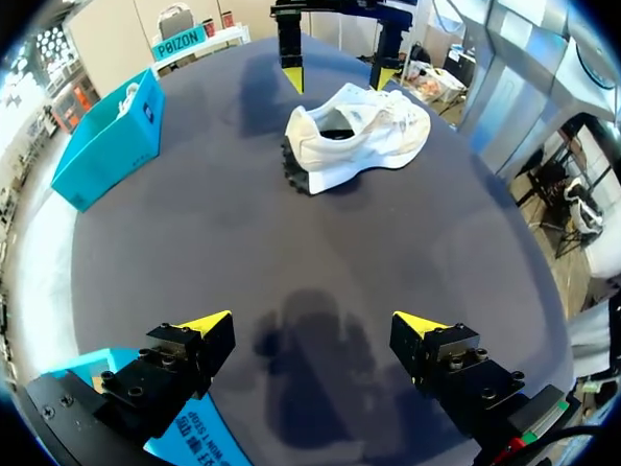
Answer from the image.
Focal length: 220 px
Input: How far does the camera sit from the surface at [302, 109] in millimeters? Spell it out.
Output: two hundred thirty-nine millimetres
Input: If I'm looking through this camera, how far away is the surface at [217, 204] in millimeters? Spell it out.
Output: three hundred twenty-six millimetres
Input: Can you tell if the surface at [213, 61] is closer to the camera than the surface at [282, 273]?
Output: no
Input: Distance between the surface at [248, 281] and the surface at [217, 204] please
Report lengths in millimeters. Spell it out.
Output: one hundred thirty-seven millimetres
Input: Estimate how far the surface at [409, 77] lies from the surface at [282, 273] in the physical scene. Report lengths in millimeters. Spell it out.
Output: two thousand five hundred sixty-nine millimetres
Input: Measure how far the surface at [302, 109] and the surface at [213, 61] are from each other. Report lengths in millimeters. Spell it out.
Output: seven hundred seventy-three millimetres
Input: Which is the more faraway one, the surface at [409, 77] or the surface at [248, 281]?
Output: the surface at [409, 77]
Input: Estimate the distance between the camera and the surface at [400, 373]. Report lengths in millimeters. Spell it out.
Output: two hundred eighteen millimetres
